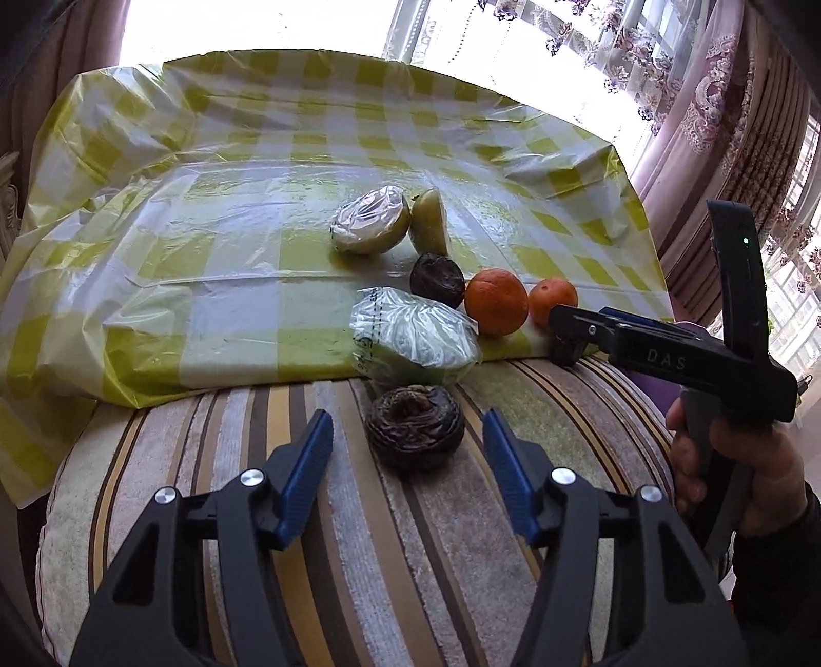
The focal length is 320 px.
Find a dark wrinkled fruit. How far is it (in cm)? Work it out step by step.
Position in the image: (414, 426)
Edges: (367, 430), (464, 427)
Span in the image = √((464 - 367)² + (430 - 427)²) = 97 px
Actual span ≈ 3.7 cm
Distance = focal length · actual span / span in the image = 320 · 3.7 / 97 = 12.2 cm
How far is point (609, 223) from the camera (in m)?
0.448
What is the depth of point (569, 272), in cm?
32.4
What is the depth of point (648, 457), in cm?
14.5
